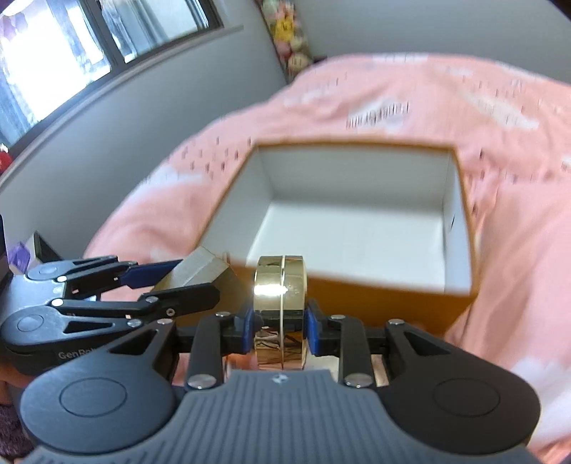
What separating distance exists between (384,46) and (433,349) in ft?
7.158

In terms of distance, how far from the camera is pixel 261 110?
0.773m

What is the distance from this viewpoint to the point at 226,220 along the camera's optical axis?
34.8 centimetres

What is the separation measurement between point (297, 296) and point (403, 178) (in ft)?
1.048

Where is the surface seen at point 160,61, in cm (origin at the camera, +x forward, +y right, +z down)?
(114.6, -69.2, -100.8)

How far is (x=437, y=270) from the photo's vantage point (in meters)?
0.320

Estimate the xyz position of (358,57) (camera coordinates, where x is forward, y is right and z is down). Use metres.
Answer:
(1.032, 0.366, -0.880)

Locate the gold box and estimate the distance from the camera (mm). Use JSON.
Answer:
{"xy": [199, 271], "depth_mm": 154}

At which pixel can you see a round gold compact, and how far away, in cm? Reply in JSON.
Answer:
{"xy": [281, 296], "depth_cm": 12.6}

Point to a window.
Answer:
(53,53)

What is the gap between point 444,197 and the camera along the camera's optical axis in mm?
355

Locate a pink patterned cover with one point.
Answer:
(517, 125)

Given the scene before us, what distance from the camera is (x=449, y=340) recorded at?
0.249 metres

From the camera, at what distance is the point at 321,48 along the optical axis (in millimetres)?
1768

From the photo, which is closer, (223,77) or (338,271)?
(338,271)

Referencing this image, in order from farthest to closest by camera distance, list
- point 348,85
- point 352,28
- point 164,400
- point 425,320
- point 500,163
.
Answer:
point 352,28 → point 348,85 → point 500,163 → point 425,320 → point 164,400

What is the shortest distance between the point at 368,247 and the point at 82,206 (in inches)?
51.76

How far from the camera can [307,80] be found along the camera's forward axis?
0.966m

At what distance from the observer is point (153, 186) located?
0.504 m

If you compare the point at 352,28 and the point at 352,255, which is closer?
the point at 352,255

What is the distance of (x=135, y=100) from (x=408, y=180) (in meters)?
1.385
